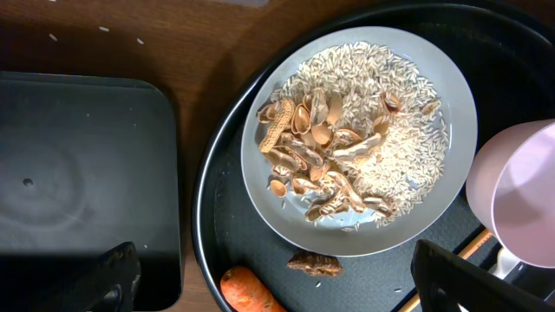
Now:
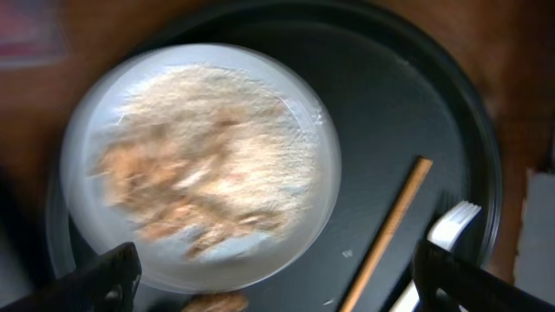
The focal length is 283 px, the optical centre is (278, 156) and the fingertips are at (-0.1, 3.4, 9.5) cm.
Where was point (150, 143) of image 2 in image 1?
[321, 106]
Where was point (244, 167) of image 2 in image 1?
[389, 152]
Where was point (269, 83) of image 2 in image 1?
[434, 82]
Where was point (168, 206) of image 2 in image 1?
[315, 168]
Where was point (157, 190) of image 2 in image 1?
[313, 150]
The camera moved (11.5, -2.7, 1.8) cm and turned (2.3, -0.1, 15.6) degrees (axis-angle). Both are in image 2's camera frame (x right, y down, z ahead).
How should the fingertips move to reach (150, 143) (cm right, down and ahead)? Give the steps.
Same point in image 1: (321, 106)
Lens distortion: small
Without the rotation = (321, 106) rotated by (-2.3, 0.1, -15.6) degrees = (308, 108)
Parallax in x = 308 - 150 = 158 px
Pixels from centre = 308 - 278 = 30 px
Depth = (focal length · move right - pixels from centre · move ahead) / parallax = (283 · 11.5 - 30 · 1.8) / 158 = (3254.5 - 54) / 158 = 3200.5 / 158 = 20.3 cm
Right of the camera = (x - centre x) · depth / focal length = (150 - 278) · 20.3 / 283 = -9.2 cm
Down from the camera = (y - centre y) · depth / focal length = (143 - 156) · 20.3 / 283 = -0.9 cm
From the fingertips = (right, down, depth) - fingertips = (-9.2, -0.9, 20.3) - (-0.1, 3.4, 9.5) = (-9.1, -4.3, 10.8) cm
Between the fingers? no
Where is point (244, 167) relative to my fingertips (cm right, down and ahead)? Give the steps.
Same point in image 1: (389, 152)
Lens distortion: small
Without the rotation = (389, 152) rotated by (-2.3, 0.1, -15.6) degrees = (386, 133)
Parallax in x = 386 - 244 = 142 px
Pixels from centre = 386 - 278 = 108 px
Depth = (focal length · move right - pixels from centre · move ahead) / parallax = (283 · 11.5 - 108 · 1.8) / 142 = (3254.5 - 194.4) / 142 = 3060.1 / 142 = 21.6 cm
Right of the camera = (x - centre x) · depth / focal length = (244 - 278) · 21.6 / 283 = -2.6 cm
Down from the camera = (y - centre y) · depth / focal length = (167 - 156) · 21.6 / 283 = 0.8 cm
From the fingertips = (right, down, depth) - fingertips = (-2.6, 0.8, 21.6) - (-0.1, 3.4, 9.5) = (-2.5, -2.6, 12.1) cm
Between the fingers? no
